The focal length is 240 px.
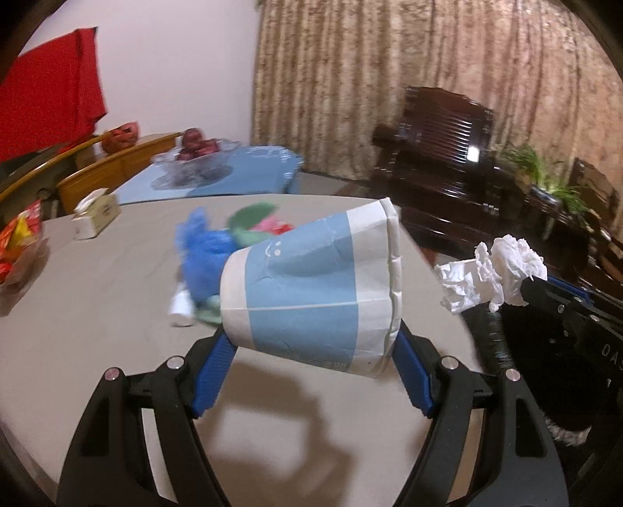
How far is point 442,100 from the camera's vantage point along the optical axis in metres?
1.315

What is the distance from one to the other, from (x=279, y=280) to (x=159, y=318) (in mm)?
232

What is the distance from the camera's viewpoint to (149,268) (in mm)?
300

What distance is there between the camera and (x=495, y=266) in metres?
0.125

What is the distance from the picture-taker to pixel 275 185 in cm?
59.1

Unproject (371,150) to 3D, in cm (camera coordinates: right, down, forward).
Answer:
(51.5, -93.9, 195.8)

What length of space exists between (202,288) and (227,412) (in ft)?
0.391

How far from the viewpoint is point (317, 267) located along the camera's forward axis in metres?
0.091

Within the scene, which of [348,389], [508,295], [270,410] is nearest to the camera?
[508,295]

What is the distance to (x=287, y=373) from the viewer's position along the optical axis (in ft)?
0.665

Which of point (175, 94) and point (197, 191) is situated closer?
point (197, 191)

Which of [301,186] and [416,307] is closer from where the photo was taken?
[416,307]

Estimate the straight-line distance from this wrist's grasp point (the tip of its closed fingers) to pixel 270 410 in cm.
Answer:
11.1

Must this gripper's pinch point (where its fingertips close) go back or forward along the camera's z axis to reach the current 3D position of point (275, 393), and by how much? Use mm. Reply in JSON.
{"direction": "forward", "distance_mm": 54}

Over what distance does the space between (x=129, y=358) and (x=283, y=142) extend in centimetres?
239.9

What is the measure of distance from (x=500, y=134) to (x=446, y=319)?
1.926 m

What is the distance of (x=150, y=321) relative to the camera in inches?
8.98

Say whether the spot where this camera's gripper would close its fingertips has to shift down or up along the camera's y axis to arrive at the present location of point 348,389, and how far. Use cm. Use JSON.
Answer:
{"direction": "down", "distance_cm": 8.6}

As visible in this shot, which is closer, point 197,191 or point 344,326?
point 344,326

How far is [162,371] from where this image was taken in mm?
62

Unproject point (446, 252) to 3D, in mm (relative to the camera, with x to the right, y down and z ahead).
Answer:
(788, -20, 1265)

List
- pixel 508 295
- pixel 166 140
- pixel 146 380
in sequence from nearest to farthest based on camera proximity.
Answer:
1. pixel 146 380
2. pixel 508 295
3. pixel 166 140

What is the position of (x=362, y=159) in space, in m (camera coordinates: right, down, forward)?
(0.447, -0.879, 2.034)

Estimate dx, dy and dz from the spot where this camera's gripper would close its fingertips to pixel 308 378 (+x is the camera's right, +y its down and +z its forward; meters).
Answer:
(-0.004, 0.078, 0.070)

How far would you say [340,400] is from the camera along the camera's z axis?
183 mm

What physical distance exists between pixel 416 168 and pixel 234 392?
1661 mm

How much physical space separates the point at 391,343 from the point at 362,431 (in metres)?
0.126
